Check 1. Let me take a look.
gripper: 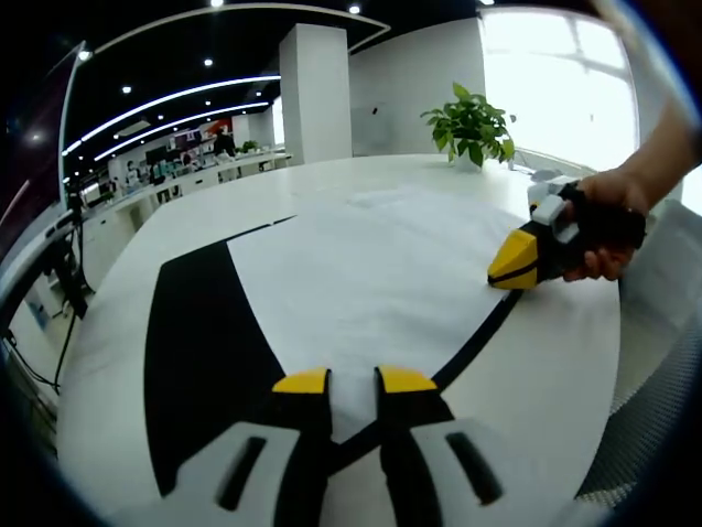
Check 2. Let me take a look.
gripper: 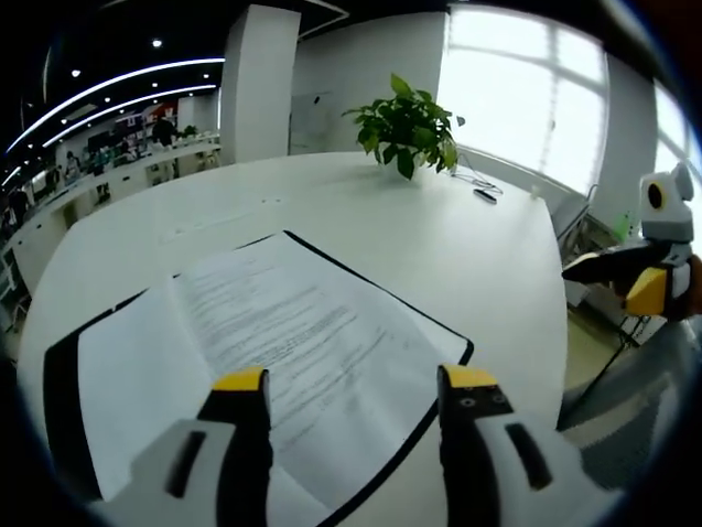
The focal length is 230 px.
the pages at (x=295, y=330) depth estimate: 199mm
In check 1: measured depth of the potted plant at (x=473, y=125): 682mm
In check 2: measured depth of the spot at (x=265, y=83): 1939mm
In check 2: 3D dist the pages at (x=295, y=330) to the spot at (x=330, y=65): 3631mm
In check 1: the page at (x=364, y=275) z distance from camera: 202mm
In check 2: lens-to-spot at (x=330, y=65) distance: 2400mm
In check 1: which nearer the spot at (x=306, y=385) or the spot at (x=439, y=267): the spot at (x=306, y=385)
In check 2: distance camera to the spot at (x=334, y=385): 157mm
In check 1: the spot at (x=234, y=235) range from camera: 316mm
